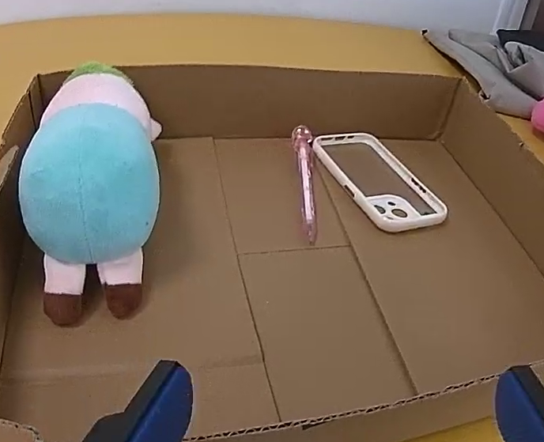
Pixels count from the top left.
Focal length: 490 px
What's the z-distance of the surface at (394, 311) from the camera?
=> Approx. 32.7 cm.
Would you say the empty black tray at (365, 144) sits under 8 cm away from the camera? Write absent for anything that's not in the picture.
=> absent
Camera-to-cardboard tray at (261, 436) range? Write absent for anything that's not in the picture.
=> Approx. 17.8 cm.
